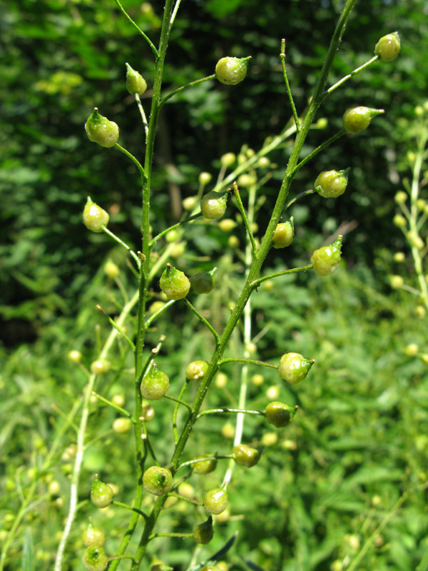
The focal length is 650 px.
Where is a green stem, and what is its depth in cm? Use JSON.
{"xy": [288, 85], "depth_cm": 12.4}
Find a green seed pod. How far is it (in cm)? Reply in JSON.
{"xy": [359, 118], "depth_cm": 11.9}
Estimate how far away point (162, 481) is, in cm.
12.3
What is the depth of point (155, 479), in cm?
12.2
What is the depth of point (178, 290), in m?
0.125
